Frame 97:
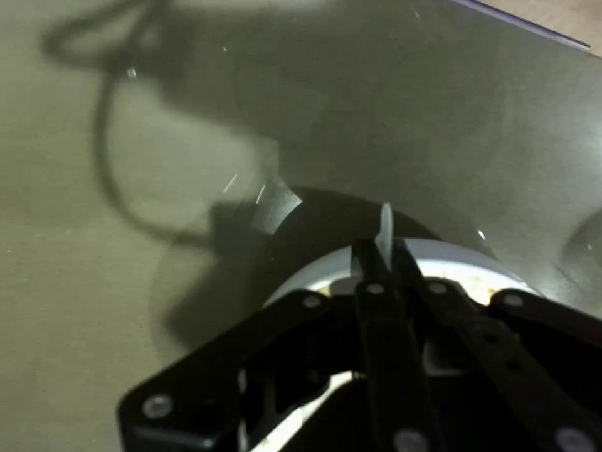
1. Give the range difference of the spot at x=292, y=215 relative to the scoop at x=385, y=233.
Around 6cm.
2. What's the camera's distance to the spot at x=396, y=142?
Around 23cm.
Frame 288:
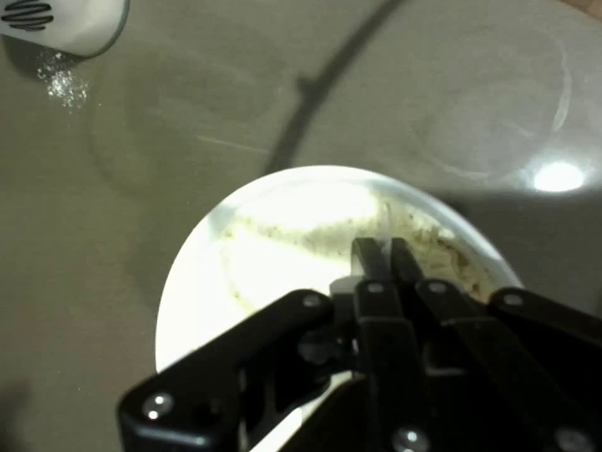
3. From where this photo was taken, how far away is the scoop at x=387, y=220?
Around 18cm.
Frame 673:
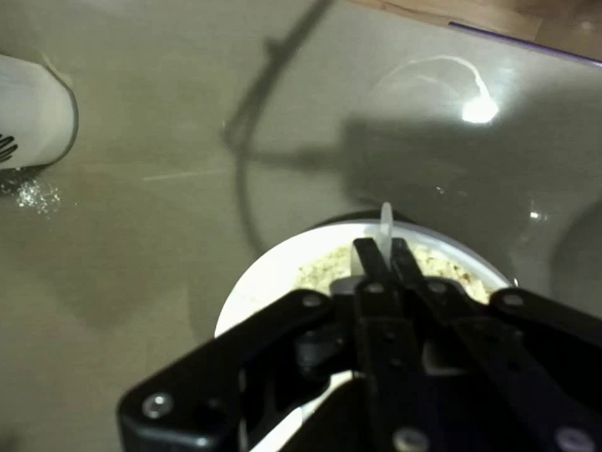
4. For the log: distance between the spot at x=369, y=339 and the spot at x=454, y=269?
Around 11cm.
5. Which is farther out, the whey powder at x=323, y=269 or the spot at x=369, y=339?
The whey powder at x=323, y=269.
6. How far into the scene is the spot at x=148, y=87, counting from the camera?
Around 30cm.
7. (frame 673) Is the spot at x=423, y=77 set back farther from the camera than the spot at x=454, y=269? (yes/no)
Yes.
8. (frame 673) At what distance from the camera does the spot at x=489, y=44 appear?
Around 23cm.
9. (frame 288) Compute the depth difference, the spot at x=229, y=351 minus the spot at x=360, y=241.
Around -7cm.
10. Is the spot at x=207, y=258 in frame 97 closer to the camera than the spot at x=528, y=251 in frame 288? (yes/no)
No.
